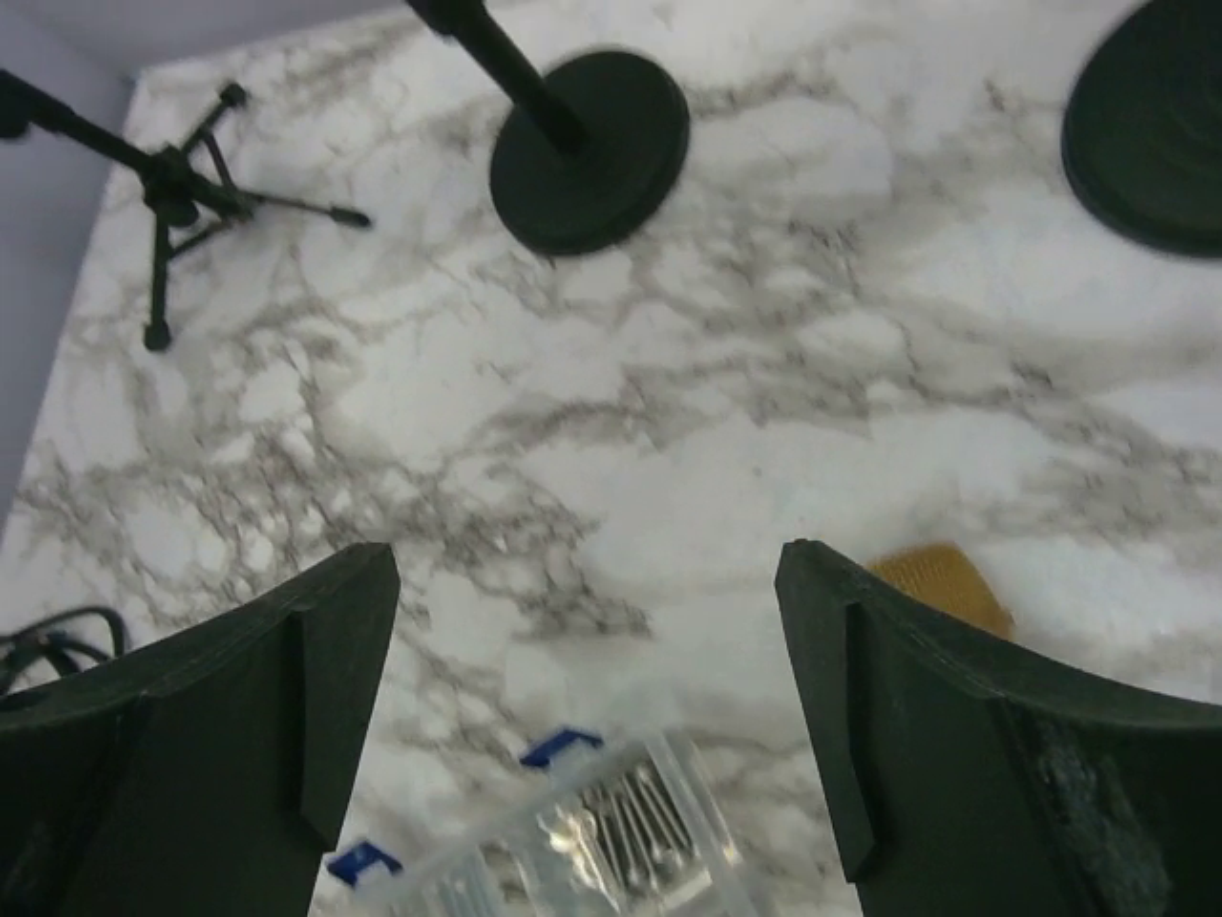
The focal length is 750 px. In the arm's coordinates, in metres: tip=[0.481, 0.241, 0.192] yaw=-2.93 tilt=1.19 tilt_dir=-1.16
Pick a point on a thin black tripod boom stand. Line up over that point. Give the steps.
Thin black tripod boom stand: pixel (176, 190)
Going straight down, the gripper lands at: (795, 614)
Offset right in the image ~ -0.337 m
Offset up in the image ~ 0.259 m
Image right, in the arm's axes = (cos(yaw), sin(yaw)) = (cos(-2.93), sin(-2.93)) = (-0.978, -0.210)
Image up, in the arm's axes = (-sin(yaw), cos(yaw)) = (0.210, -0.978)
Move = offset right * image right + offset up * image up = -0.337 * (-0.978, -0.210) + 0.259 * (0.210, -0.978) = (0.384, -0.183) m
Target = tip + move = (0.481, 0.241) + (0.384, -0.183) = (0.865, 0.058) m
Length of the move = sqrt(0.384**2 + (-0.183)**2) = 0.425 m
Lined up before the move (within 0.02 m)? 0.425 >= 0.02, so no
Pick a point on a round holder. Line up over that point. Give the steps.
Round holder: pixel (566, 205)
Going straight down, the gripper lands at: (795, 614)
Offset right in the image ~ -0.093 m
Offset up in the image ~ 0.199 m
Image right, in the arm's axes = (cos(yaw), sin(yaw)) = (cos(-2.93), sin(-2.93)) = (-0.978, -0.210)
Image up, in the arm's axes = (-sin(yaw), cos(yaw)) = (0.210, -0.978)
Move = offset right * image right + offset up * image up = -0.093 * (-0.978, -0.210) + 0.199 * (0.210, -0.978) = (0.133, -0.175) m
Target = tip + move = (0.481, 0.241) + (0.133, -0.175) = (0.614, 0.066) m
Length of the move = sqrt(0.133**2 + (-0.175)**2) = 0.220 m
Lined up before the move (within 0.02 m)? 0.220 >= 0.02, so no
